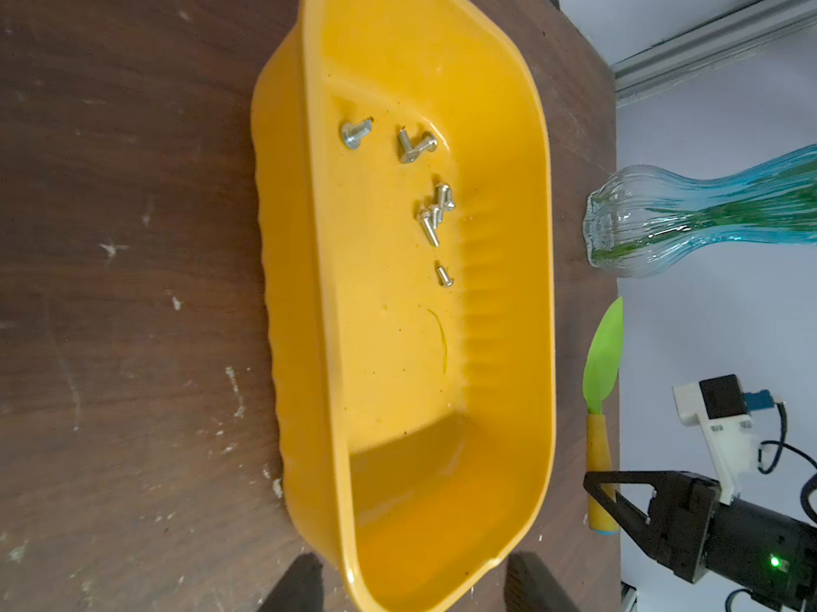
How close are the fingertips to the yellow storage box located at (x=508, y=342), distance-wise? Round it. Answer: 18 centimetres
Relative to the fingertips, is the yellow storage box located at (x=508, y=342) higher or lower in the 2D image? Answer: higher
